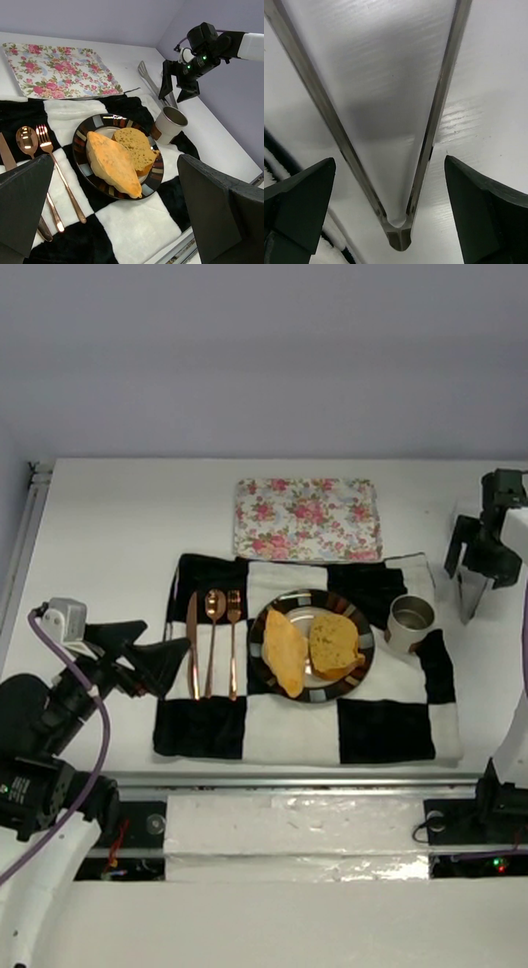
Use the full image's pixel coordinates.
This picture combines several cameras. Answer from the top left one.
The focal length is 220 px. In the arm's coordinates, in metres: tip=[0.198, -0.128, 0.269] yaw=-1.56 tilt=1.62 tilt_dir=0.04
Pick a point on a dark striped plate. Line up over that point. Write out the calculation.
Dark striped plate: at (83, 160)
Spot straight below the gripper: (47, 249)
Gap right in the picture ≈ 0.032 m
Gap up in the picture ≈ 0.163 m
Picture right, in the arm's axes = (cos(yaw), sin(yaw)) = (cos(-1.56), sin(-1.56)) = (0.011, -1.000)
Picture up, in the arm's axes = (-sin(yaw), cos(yaw)) = (1.000, 0.011)
Move = gap right · picture right + gap up · picture up = 0.032 · (0.011, -1.000) + 0.163 · (1.000, 0.011) = (0.163, -0.030) m
New position = tip + move = (0.198, -0.128) + (0.163, -0.030) = (0.361, -0.158) m
Length of the move = √(0.163² + (-0.030)²) = 0.166 m
Already lined up (within 0.02 m)? 0.166 ≥ 0.02, so no
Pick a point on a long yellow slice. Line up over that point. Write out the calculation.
Long yellow slice: at (112, 163)
Spot straight below the gripper: (47, 249)
Gap right in the picture ≈ 0.083 m
Gap up in the picture ≈ 0.149 m
Picture right, in the arm's axes = (cos(yaw), sin(yaw)) = (cos(-1.56), sin(-1.56)) = (0.011, -1.000)
Picture up, in the arm's axes = (-sin(yaw), cos(yaw)) = (1.000, 0.011)
Move = gap right · picture right + gap up · picture up = 0.083 · (0.011, -1.000) + 0.149 · (1.000, 0.011) = (0.150, -0.081) m
New position = tip + move = (0.198, -0.128) + (0.150, -0.081) = (0.348, -0.209) m
Length of the move = √(0.150² + (-0.081)²) = 0.170 m
Already lined up (within 0.02 m)? 0.170 ≥ 0.02, so no
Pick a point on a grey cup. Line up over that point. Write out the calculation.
Grey cup: at (169, 124)
Spot straight below the gripper: (47, 249)
Gap right in the picture ≈ 0.221 m
Gap up in the picture ≈ 0.294 m
Picture right, in the arm's axes = (cos(yaw), sin(yaw)) = (cos(-1.56), sin(-1.56)) = (0.011, -1.000)
Picture up, in the arm's axes = (-sin(yaw), cos(yaw)) = (1.000, 0.011)
Move = gap right · picture right + gap up · picture up = 0.221 · (0.011, -1.000) + 0.294 · (1.000, 0.011) = (0.296, -0.218) m
New position = tip + move = (0.198, -0.128) + (0.296, -0.218) = (0.494, -0.346) m
Length of the move = √(0.296² + (-0.218)²) = 0.368 m
Already lined up (within 0.02 m)? 0.368 ≥ 0.02, so no
